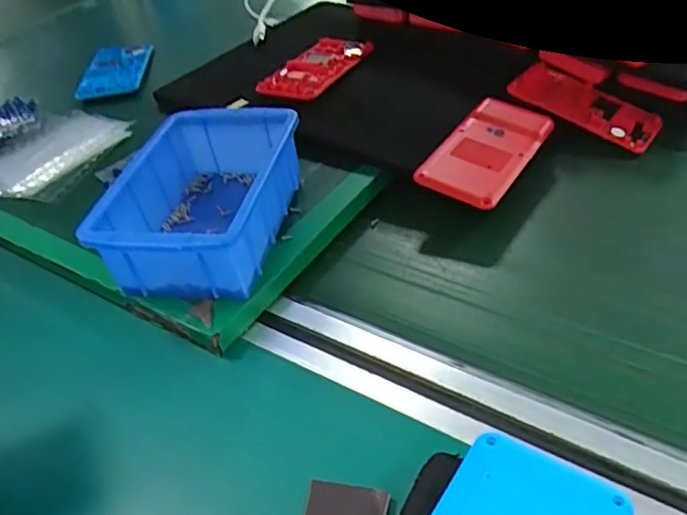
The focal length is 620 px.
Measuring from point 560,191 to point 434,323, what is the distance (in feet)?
0.508

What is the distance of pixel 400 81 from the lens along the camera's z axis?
0.566 metres

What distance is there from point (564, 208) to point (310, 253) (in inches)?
7.20

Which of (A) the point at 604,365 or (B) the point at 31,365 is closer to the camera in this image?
(A) the point at 604,365

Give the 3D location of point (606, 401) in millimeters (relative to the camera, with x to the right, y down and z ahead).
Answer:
(137, 75, 315)

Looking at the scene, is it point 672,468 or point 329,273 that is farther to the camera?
point 329,273

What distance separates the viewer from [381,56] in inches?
23.23

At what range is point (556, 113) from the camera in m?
0.496

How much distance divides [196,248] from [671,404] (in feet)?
0.868

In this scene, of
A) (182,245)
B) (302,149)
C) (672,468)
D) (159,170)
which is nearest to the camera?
(672,468)

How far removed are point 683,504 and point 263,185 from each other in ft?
0.911

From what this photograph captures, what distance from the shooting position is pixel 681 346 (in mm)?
337

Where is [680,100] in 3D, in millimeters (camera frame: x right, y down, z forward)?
(279, -130, 500)

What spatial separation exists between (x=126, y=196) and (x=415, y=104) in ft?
0.876

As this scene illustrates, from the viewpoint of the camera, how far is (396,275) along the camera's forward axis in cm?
41.0

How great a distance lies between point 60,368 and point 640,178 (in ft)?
1.370

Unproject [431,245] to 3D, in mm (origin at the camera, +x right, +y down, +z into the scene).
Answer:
(61, -9, 429)

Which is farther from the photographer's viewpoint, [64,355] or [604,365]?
[64,355]

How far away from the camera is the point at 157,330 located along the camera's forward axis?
402 millimetres

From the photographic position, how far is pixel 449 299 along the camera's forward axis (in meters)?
0.388

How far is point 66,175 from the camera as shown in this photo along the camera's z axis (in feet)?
1.677

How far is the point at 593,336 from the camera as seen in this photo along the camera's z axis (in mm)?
351

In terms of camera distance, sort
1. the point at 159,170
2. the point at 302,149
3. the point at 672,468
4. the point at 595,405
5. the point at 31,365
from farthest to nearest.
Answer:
the point at 302,149 → the point at 159,170 → the point at 31,365 → the point at 595,405 → the point at 672,468
